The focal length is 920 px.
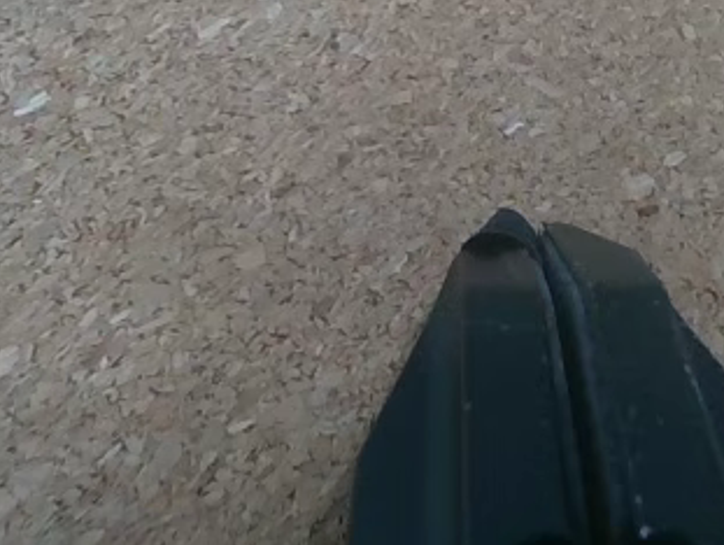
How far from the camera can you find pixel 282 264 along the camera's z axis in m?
0.108

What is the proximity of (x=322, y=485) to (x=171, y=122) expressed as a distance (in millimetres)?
51

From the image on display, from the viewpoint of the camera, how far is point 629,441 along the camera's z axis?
63mm

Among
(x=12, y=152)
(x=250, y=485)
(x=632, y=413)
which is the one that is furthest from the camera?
(x=12, y=152)

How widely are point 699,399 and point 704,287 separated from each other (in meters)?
0.042

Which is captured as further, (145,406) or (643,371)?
(145,406)

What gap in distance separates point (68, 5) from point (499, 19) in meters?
0.060

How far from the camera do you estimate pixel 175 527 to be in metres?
0.093

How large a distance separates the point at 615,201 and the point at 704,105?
0.022 meters

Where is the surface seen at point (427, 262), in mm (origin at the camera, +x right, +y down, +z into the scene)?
(8, -1, 108)

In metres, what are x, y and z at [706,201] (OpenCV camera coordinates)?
(0.043, -0.009, 0.112)

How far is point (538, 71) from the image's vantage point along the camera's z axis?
0.404 feet

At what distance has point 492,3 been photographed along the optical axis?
130 mm

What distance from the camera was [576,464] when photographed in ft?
0.209

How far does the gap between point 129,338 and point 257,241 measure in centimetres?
1.8

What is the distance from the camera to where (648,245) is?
4.28 inches

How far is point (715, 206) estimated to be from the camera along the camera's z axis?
0.111 meters

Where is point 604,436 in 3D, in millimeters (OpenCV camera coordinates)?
(17, 11, 64)

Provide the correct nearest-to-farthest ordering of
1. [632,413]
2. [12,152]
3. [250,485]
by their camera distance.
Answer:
1. [632,413]
2. [250,485]
3. [12,152]

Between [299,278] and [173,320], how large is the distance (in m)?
0.014

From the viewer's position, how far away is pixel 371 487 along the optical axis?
0.072 metres

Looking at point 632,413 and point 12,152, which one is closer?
point 632,413

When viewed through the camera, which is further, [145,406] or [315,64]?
[315,64]
